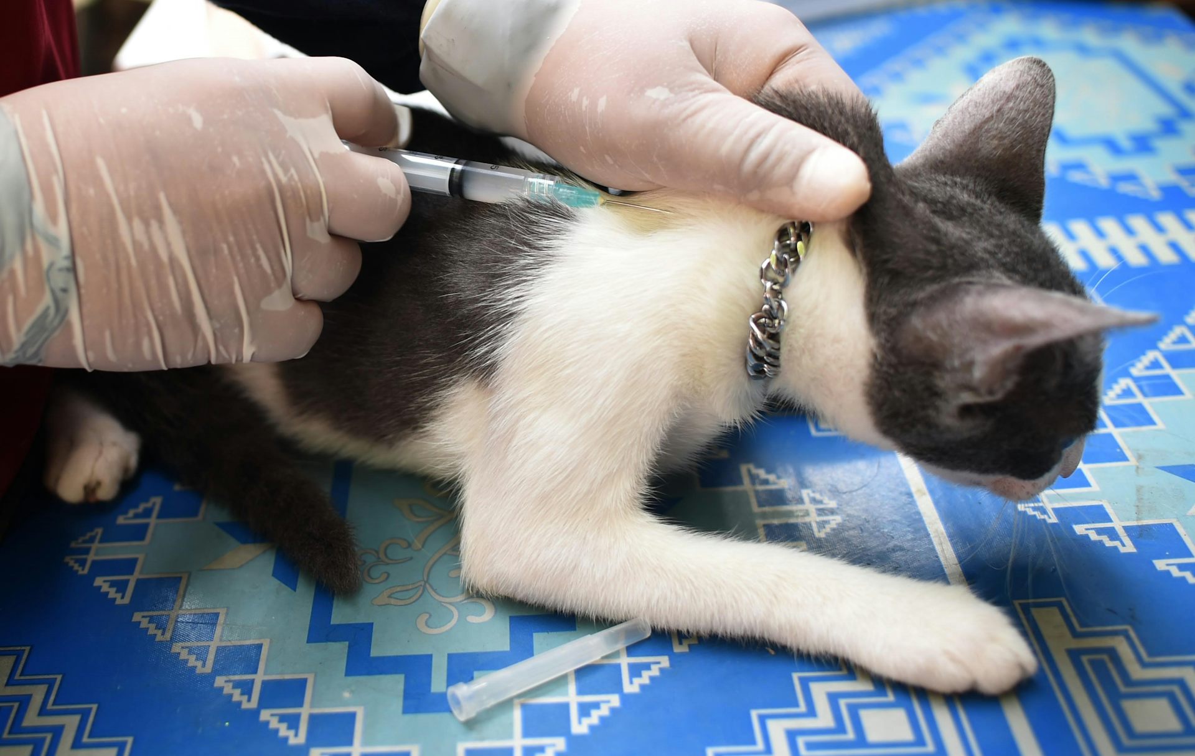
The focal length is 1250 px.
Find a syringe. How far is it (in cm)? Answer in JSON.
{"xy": [488, 180], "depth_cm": 31.4}
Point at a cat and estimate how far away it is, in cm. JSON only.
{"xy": [657, 384], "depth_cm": 29.6}
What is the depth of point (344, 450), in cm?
35.0
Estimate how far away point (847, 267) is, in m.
0.288
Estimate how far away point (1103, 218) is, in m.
0.423
